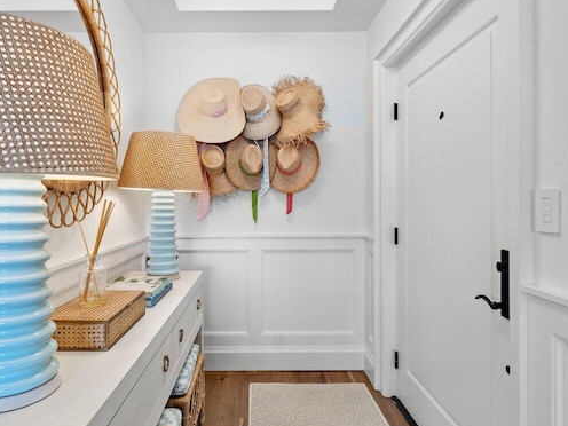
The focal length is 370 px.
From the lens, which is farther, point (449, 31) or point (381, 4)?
point (381, 4)

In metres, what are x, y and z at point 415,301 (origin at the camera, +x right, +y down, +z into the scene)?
(0.67, 0.46, 1.98)

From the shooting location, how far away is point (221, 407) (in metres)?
2.03

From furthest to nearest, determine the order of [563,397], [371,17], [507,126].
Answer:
[371,17], [507,126], [563,397]

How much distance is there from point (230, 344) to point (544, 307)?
1.88 metres

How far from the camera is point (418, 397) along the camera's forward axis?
1942 millimetres

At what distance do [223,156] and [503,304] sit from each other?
1.63 meters

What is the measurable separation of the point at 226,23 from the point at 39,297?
2.10 m

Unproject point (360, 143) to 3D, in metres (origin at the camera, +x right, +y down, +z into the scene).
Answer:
(0.50, -0.46, 2.50)

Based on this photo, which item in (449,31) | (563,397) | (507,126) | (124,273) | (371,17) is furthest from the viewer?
(371,17)

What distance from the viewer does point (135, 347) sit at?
97cm

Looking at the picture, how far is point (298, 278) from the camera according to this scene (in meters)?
2.50

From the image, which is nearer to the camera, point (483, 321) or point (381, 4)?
point (483, 321)

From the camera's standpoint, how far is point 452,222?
5.34 feet

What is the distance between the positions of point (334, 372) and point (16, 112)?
2.43 m

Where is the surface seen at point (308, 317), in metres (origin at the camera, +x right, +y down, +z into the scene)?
(0.16, 0.71, 2.51)

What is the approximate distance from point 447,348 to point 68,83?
1738 millimetres

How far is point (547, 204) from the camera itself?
1.05 metres

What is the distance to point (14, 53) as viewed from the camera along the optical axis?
1.78 feet

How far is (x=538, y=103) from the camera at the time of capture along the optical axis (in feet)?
3.54

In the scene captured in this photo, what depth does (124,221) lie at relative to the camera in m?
1.96

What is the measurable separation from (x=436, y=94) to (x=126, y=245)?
1733 millimetres

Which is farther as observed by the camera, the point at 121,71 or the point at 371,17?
the point at 371,17
